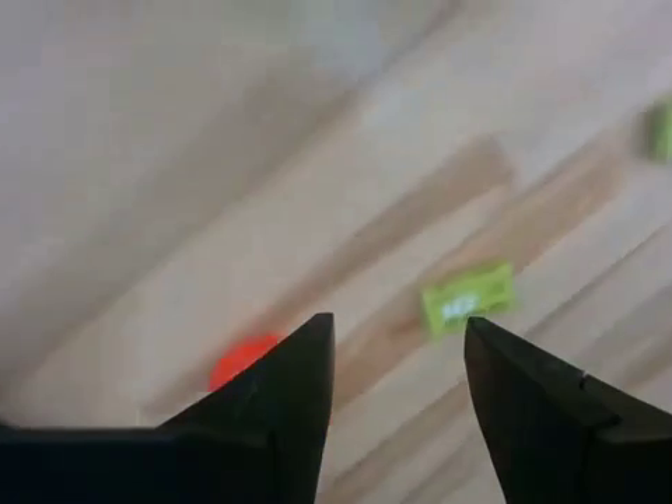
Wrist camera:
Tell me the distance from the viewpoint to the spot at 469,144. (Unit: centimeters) Looks like 23.4 cm.
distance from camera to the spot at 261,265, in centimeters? It's 23.4 cm away.
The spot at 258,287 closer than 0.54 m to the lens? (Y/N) Y
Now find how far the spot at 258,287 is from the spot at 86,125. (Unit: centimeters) 10.5 cm or so.
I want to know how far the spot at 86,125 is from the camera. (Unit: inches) 7.6 in or so.
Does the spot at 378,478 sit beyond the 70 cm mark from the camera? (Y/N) N
